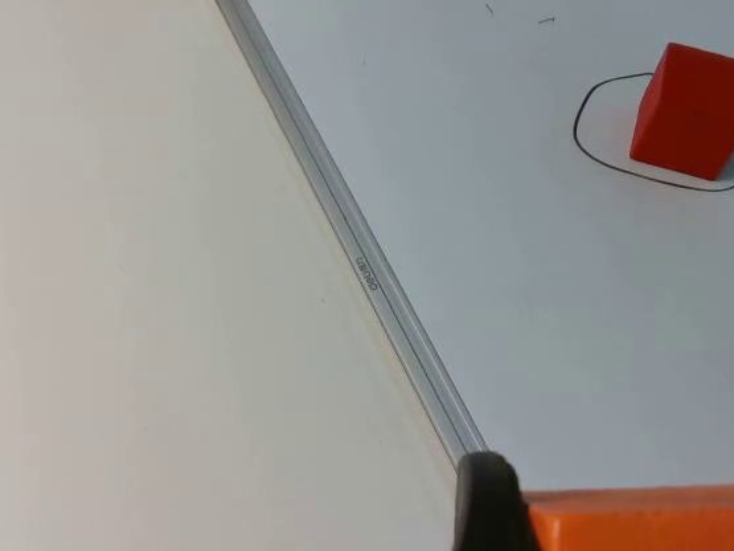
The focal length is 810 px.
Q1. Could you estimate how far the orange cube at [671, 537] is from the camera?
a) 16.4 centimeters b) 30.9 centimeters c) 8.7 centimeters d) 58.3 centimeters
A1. c

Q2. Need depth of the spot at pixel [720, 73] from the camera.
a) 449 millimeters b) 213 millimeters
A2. a

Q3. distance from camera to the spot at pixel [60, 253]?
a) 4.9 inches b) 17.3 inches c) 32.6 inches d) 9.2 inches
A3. b

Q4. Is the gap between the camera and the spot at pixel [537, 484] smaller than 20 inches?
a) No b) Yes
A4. b

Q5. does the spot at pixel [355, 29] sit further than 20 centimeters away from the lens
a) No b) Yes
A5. b

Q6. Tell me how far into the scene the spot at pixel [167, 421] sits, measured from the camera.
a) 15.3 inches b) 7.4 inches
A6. a

